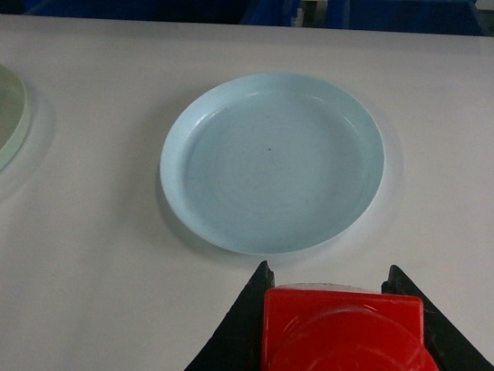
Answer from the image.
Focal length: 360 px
Operator: The red block @ <348, 344> from the pale blue plate @ <273, 160>, distance in inches? Roughly is fine. Say it as you would aloud.
Robot: Ten inches.
Operator: The red block @ <348, 344> and the pale blue plate @ <273, 160>: which one is nearer to the camera?
Robot: The red block.
Operator: What would you say the width of the pale blue plate @ <273, 160> is in inches? Roughly is fine. Say it as you would aloud.
Robot: Seven inches.
